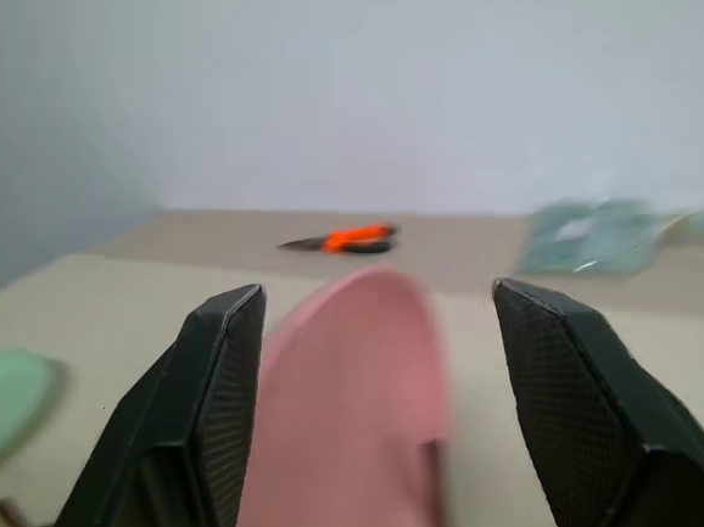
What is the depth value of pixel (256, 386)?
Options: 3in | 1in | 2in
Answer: 3in
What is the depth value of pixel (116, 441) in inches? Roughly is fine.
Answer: 2in
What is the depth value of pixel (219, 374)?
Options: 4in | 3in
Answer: 3in
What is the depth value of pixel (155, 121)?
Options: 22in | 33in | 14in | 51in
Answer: 33in
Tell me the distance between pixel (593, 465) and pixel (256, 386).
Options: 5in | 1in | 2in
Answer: 2in
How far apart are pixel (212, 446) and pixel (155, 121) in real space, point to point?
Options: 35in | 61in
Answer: 35in
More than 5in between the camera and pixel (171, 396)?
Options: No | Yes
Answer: No
